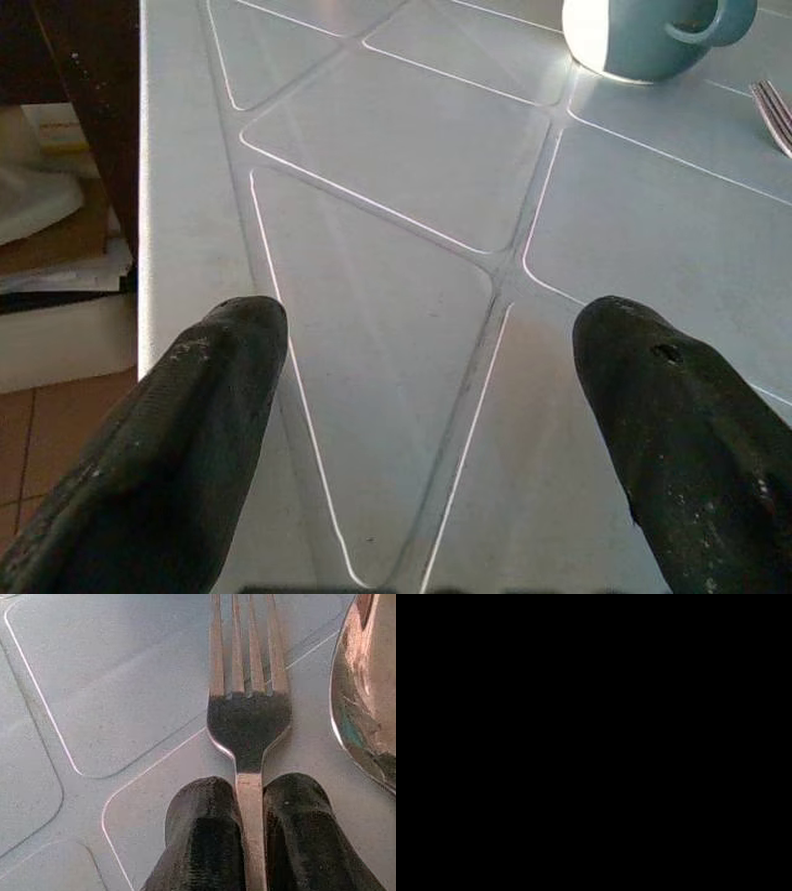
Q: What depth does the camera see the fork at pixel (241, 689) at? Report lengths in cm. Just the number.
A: 12.5
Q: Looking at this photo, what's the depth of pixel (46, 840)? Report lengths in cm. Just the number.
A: 10.9
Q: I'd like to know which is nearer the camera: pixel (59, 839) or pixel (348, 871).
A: pixel (348, 871)
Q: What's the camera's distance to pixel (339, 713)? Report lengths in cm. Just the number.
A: 11.1
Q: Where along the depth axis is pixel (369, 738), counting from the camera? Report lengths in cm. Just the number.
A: 10.7
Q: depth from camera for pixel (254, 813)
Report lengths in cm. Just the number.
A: 10.4
